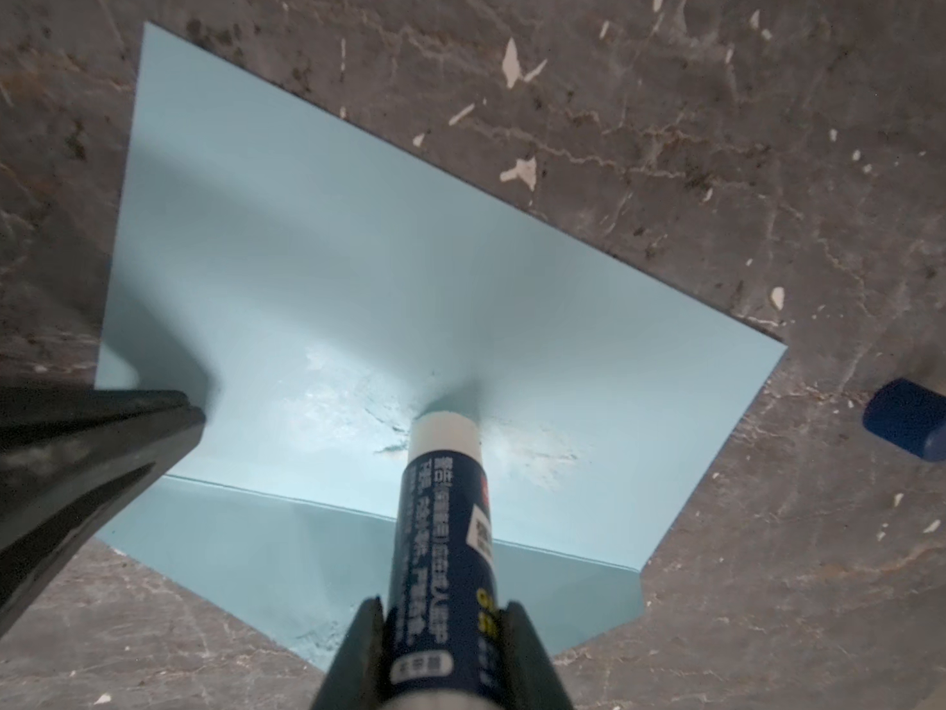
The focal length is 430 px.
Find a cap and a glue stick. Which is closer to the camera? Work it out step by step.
Cap: at (921, 420), depth ≈ 17.8 cm
Glue stick: at (443, 516), depth ≈ 10.2 cm
Compare the depths: 10.2 < 17.8
Closer: glue stick
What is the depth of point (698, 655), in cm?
24.6
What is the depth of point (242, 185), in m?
0.110
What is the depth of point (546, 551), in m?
0.185
